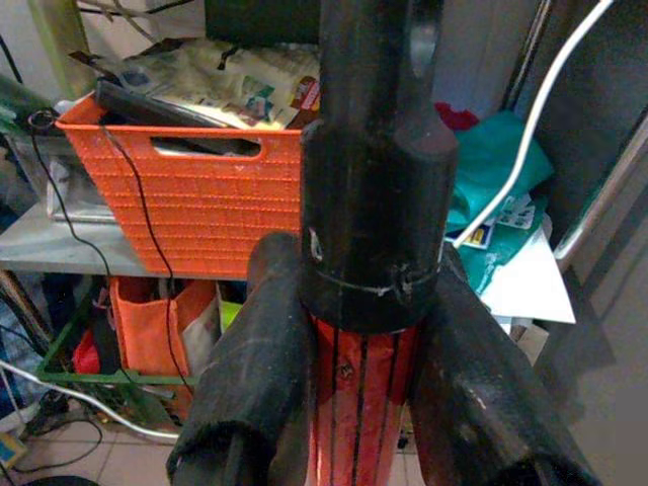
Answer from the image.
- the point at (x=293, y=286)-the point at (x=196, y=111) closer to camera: the point at (x=293, y=286)
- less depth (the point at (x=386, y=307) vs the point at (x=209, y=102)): the point at (x=386, y=307)
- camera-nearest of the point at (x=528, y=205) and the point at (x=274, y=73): the point at (x=274, y=73)
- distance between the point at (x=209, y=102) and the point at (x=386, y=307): 441 mm
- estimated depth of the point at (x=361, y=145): 54 mm
